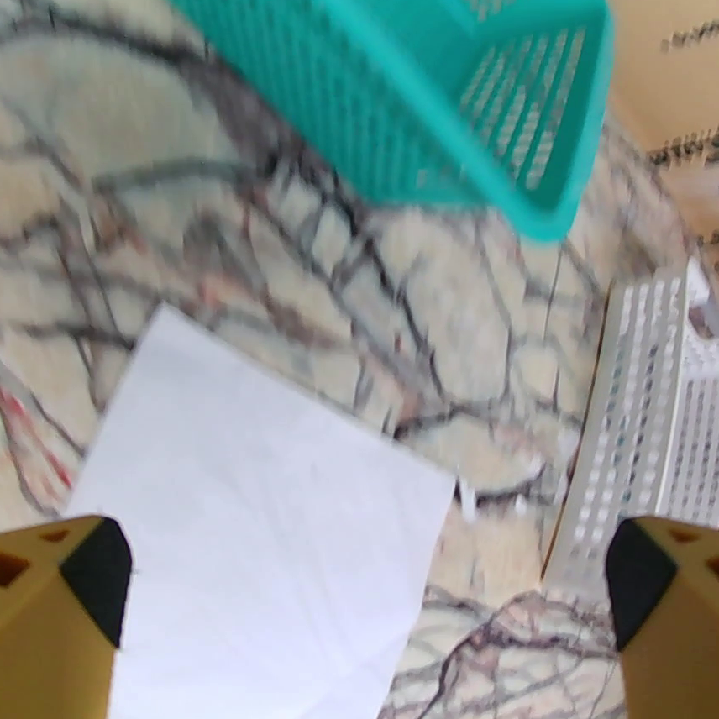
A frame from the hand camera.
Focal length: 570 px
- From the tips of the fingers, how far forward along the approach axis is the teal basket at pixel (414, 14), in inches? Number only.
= 12.7
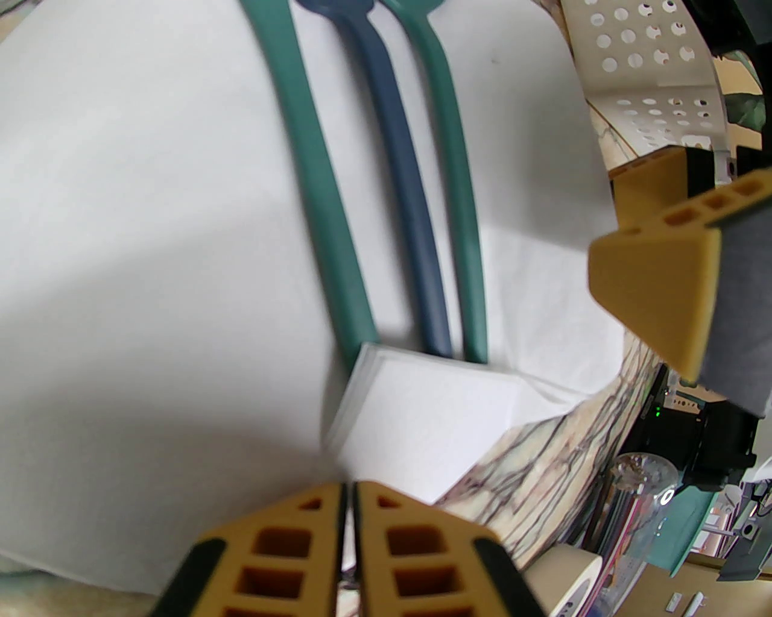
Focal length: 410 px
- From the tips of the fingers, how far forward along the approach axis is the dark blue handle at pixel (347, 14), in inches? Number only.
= 1.4
